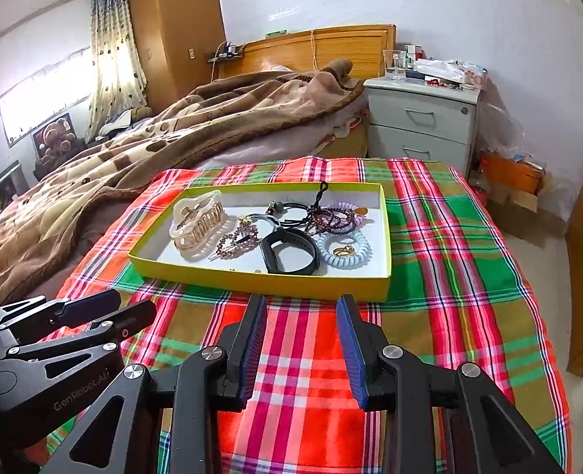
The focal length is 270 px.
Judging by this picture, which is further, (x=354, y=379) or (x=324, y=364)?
(x=324, y=364)

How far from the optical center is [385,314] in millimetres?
204

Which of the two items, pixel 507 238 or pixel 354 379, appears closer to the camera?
pixel 354 379

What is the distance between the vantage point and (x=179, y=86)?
1.672m

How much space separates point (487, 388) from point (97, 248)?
470mm

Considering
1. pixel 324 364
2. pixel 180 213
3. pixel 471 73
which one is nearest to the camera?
pixel 324 364

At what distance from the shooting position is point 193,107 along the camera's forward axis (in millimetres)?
1204

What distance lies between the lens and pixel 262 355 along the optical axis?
193 mm

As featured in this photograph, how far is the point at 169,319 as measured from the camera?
22.8 centimetres

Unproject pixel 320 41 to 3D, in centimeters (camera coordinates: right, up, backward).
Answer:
(14.9, 107.5, -116.7)

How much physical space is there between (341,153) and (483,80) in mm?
713

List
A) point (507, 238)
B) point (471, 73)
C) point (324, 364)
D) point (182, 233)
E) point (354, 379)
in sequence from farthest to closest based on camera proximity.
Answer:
point (507, 238), point (471, 73), point (182, 233), point (324, 364), point (354, 379)

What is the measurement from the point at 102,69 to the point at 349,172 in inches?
104.49

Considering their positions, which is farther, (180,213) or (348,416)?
(180,213)

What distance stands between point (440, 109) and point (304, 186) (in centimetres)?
67.0

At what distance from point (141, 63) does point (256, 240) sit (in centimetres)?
262.5

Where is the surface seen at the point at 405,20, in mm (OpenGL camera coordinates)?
(549, 1061, -882)

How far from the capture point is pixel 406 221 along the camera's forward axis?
0.966 ft

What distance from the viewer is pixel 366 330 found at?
9.0cm

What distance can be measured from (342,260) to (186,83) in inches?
82.00

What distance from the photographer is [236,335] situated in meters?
0.091

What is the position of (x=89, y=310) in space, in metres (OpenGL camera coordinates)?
(-0.148, -0.053, -0.146)

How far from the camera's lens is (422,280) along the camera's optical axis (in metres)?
0.223
